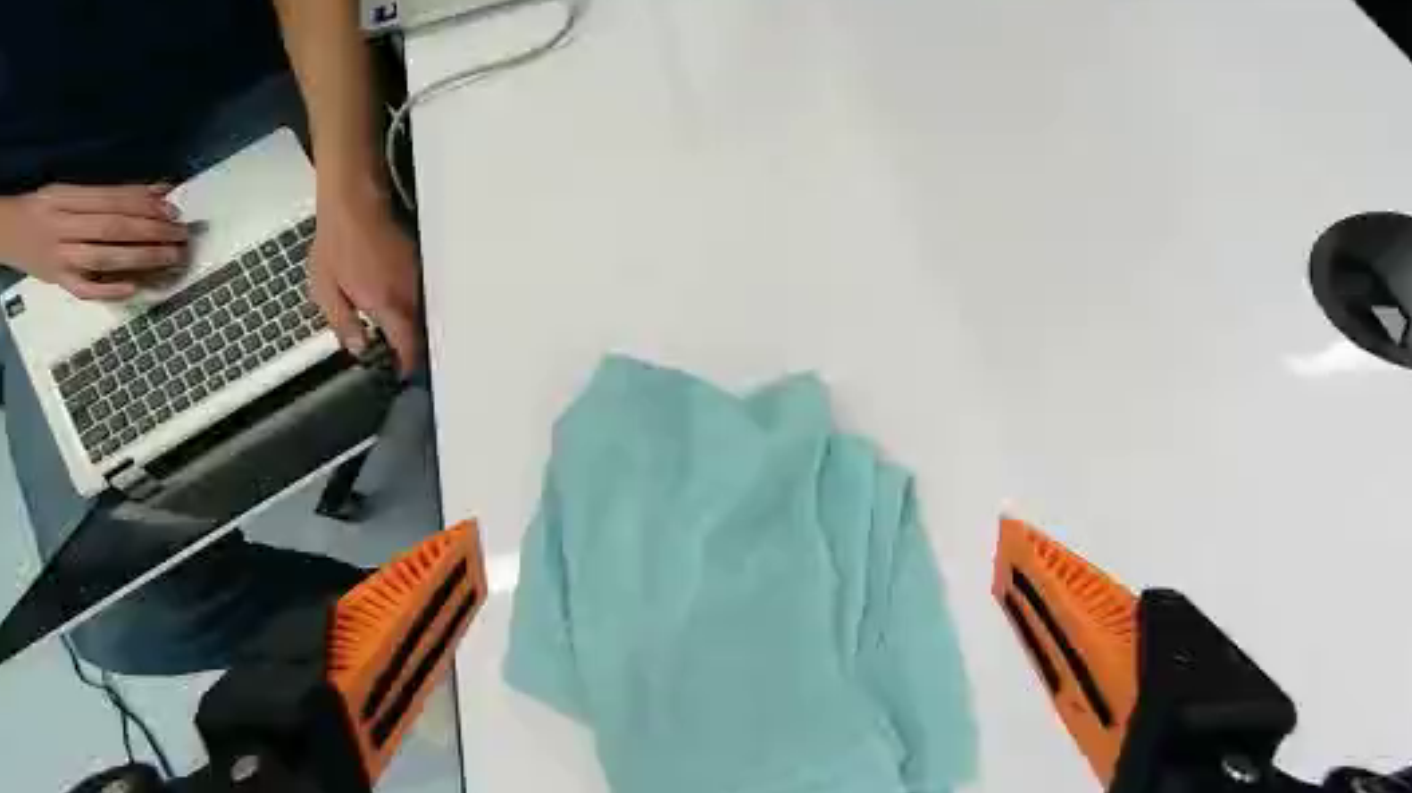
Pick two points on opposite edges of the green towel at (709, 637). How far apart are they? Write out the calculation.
Physical span: about 16.9 cm
Opposite edges: (594, 740), (899, 470)
Span in the image = sqrt((899 - 594)^2 + (740 - 470)^2) = 407 px
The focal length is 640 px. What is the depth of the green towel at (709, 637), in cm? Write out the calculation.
Distance from the camera = focal length * physical span / span in the image = 640 * 16.9 / 407 = 26.6 cm
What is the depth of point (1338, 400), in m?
0.29
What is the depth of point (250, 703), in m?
0.10
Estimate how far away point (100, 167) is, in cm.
58.5
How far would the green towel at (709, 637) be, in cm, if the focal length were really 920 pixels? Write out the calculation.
Distance from the camera = focal length * physical span / span in the image = 920 * 16.9 / 407 = 38.2 cm
